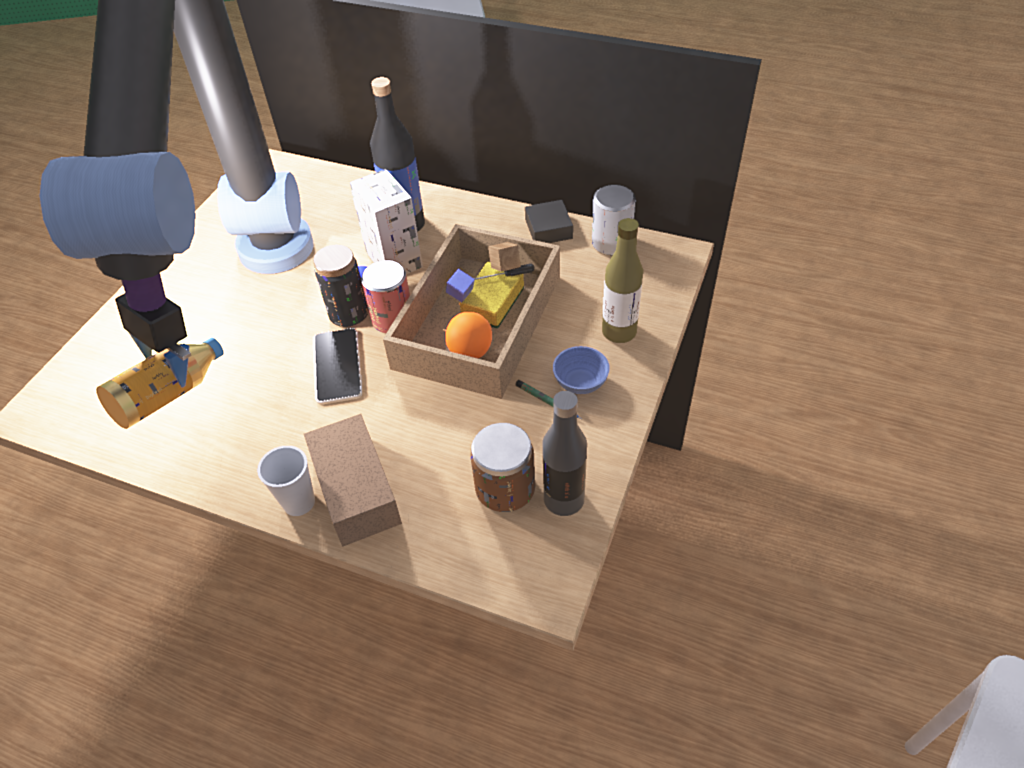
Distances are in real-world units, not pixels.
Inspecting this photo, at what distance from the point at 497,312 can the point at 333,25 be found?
69.2 centimetres

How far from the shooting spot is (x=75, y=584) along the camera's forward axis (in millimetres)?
2015

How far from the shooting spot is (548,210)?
1566 mm

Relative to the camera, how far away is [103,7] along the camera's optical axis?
0.949 m

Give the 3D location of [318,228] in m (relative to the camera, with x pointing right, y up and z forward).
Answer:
(-0.382, 0.307, 1.613)

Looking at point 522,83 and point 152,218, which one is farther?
point 522,83

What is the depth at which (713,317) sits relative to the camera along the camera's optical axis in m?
2.498

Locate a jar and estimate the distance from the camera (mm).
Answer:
(503, 467), 1106 mm

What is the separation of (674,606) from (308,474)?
1.085m

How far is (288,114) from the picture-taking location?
1.812 meters

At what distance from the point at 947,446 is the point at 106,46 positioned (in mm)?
2105

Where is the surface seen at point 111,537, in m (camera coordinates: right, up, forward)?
(-1.026, -0.393, 2.095)

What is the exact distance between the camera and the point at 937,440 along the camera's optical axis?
2178 millimetres

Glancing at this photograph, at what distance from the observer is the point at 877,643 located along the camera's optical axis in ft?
6.029

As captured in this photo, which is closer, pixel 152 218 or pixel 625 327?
pixel 152 218

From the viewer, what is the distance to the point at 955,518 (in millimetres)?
2028

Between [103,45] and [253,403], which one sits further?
[253,403]

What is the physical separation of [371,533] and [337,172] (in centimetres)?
88.3

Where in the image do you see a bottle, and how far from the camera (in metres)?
(564, 458), 1.068 metres
